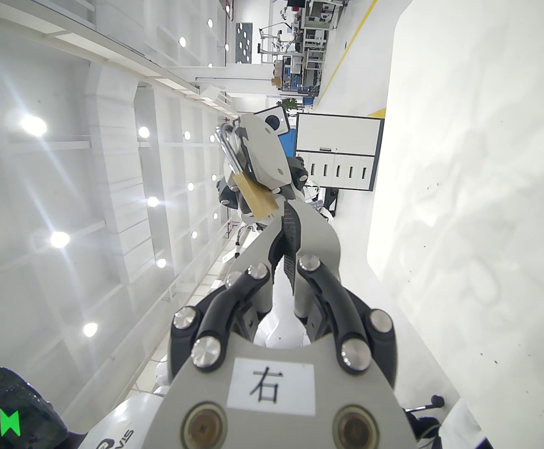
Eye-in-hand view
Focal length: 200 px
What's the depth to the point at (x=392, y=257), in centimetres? 46.3 cm
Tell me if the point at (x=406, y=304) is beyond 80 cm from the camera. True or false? false
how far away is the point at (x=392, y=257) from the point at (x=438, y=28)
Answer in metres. 0.435 m
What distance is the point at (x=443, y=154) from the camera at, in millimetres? 315 mm
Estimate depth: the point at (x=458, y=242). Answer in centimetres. 27.9 cm
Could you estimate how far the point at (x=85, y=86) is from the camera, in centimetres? 325.6 cm
